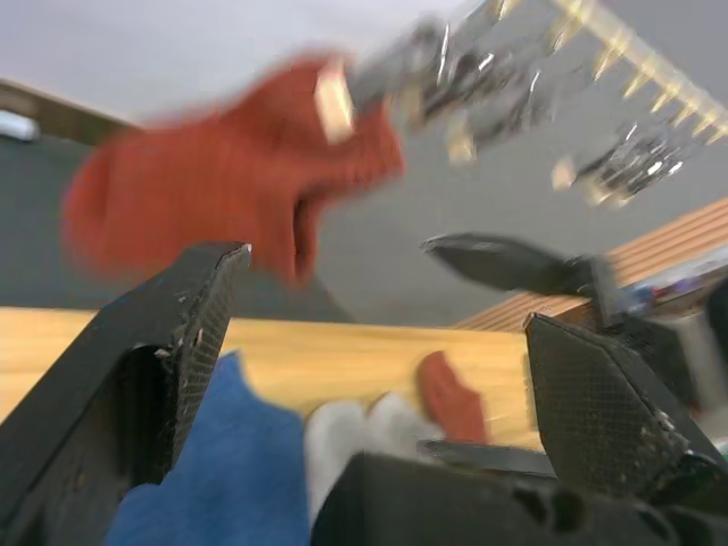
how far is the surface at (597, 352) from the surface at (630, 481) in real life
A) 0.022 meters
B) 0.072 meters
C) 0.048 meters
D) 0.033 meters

A

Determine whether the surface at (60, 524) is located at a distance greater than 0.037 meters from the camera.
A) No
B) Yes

B

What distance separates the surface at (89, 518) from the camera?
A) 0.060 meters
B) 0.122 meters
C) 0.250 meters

A

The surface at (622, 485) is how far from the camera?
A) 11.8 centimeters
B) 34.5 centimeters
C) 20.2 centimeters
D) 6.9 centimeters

D

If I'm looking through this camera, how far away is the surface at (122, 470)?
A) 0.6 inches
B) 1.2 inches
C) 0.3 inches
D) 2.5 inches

D

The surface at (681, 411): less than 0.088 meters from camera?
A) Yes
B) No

A

